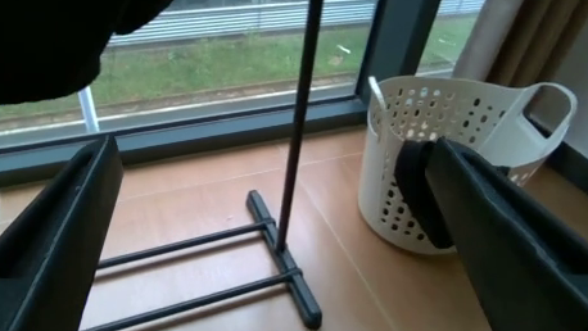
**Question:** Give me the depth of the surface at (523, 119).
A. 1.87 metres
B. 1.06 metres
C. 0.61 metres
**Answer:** B

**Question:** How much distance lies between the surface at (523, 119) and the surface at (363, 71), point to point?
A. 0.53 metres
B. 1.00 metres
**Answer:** A

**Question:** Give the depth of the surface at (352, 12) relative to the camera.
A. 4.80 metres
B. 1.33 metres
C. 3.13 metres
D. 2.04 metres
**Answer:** B

